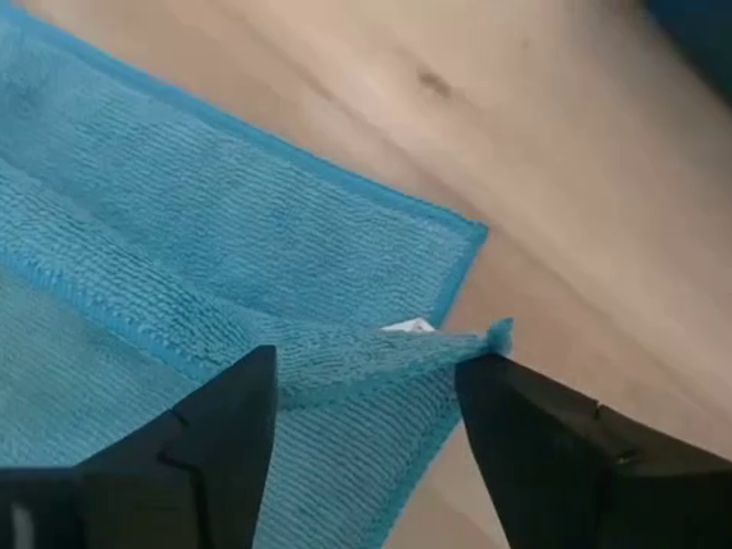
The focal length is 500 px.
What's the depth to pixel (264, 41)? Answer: I'd say 157mm.
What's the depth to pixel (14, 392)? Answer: I'd say 144mm.
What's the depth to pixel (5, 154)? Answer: I'd say 150mm.
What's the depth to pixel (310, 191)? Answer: I'd say 157mm.
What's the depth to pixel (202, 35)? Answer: I'd say 156mm.
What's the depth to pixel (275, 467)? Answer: I'd say 150mm.
